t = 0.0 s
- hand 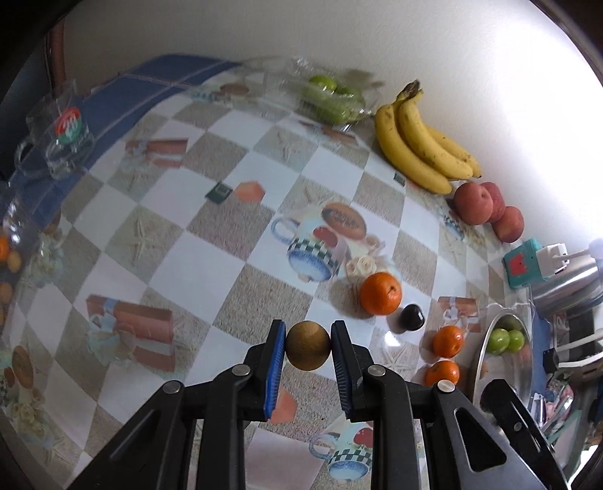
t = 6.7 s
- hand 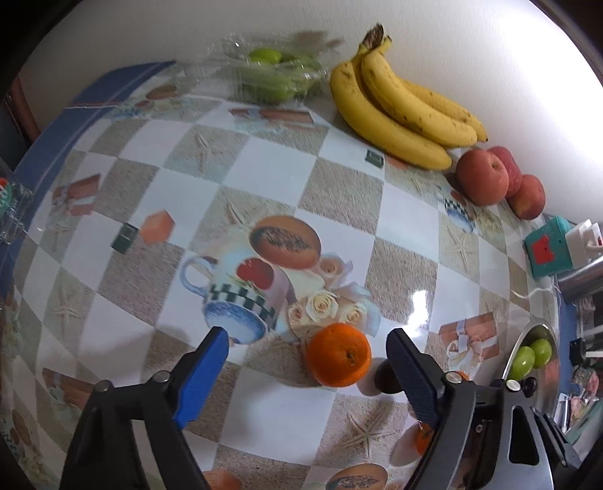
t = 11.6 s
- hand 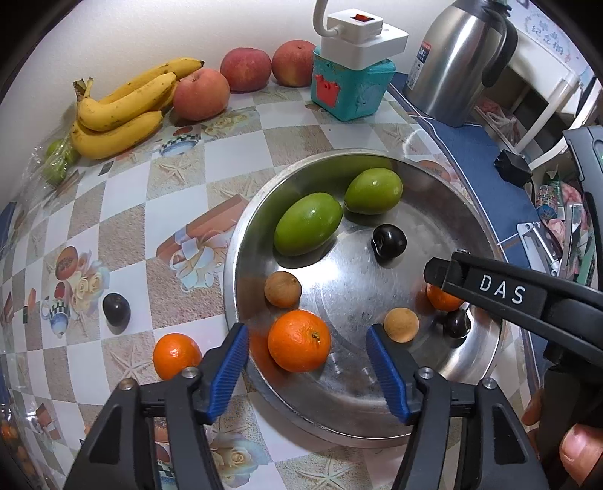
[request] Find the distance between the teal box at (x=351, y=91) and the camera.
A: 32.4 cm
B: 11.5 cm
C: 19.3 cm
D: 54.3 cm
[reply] C
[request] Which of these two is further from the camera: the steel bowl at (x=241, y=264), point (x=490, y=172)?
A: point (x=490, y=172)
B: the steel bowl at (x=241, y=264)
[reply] A
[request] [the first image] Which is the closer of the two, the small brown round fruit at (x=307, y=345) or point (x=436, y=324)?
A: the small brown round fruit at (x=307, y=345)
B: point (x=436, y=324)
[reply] A
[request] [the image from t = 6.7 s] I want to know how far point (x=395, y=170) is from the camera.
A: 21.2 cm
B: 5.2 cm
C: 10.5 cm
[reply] A
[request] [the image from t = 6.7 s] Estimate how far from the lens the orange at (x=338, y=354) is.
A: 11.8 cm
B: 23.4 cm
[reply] A
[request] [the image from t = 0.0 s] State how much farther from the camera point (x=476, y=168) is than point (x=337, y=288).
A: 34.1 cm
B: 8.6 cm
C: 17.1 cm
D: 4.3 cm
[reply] B
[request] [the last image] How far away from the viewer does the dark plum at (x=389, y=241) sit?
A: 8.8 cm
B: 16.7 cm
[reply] B
